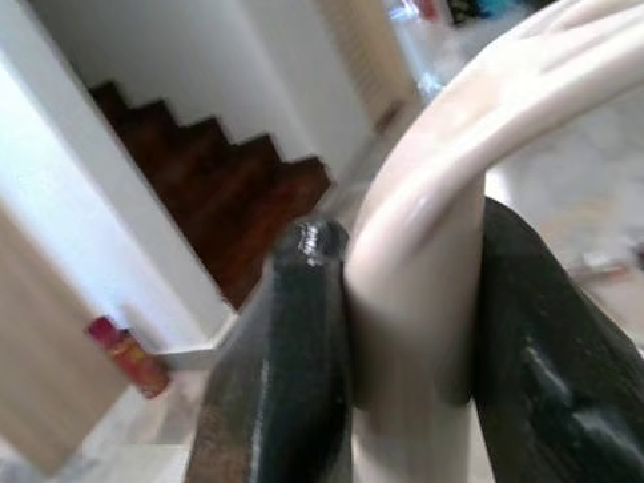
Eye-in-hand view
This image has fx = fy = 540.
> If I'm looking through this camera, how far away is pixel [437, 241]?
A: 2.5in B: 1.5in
A
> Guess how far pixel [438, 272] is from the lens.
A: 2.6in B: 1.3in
A
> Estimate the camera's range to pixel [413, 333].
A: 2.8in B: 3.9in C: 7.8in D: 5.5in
A
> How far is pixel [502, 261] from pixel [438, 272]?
0.4in
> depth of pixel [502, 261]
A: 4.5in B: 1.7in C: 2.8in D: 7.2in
C
